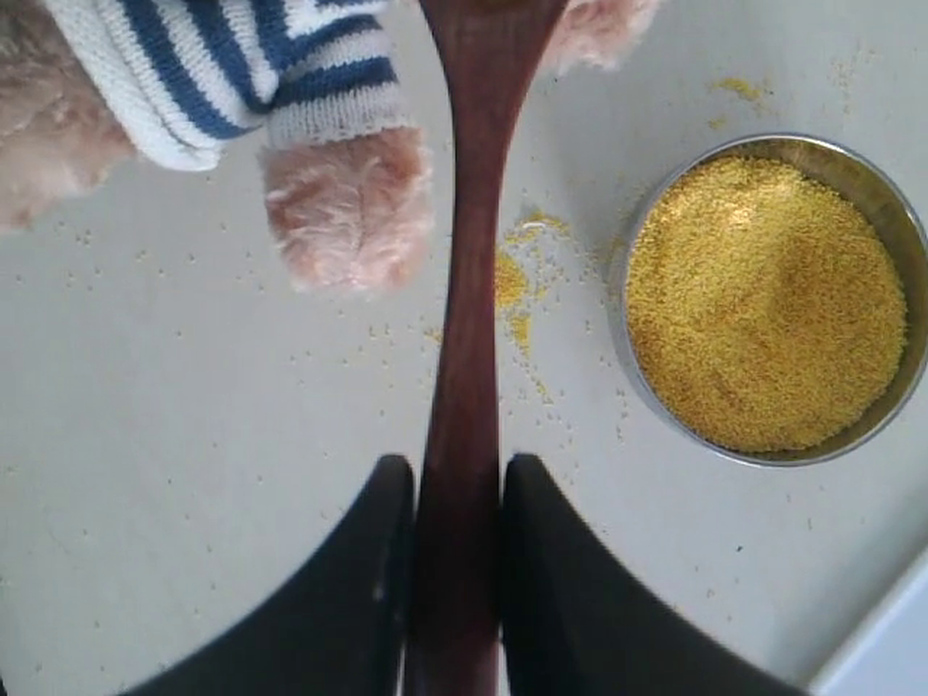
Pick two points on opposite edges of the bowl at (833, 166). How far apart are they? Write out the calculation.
Real span ≈ 14.0 cm
Edges: (768, 134), (768, 466)
Apparent span = 466 − 134 = 332 px
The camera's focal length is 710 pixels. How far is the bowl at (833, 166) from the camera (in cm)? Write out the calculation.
Depth = focal length × real span / apparent span = 710 × 14.0 / 332 = 29.9 cm
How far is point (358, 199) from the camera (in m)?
0.197
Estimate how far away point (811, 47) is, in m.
0.374
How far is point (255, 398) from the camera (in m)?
0.341
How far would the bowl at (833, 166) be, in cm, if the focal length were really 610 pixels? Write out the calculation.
Depth = focal length × real span / apparent span = 610 × 14.0 / 332 = 25.7 cm
